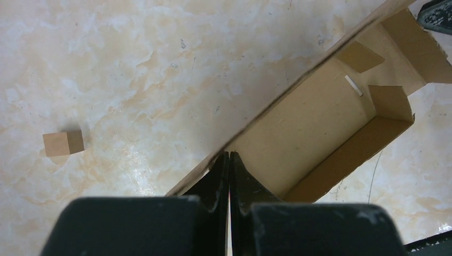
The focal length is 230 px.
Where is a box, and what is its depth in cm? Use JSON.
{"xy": [339, 114], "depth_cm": 25.6}
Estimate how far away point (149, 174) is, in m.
0.265
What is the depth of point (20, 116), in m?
0.257
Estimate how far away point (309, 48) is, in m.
0.257
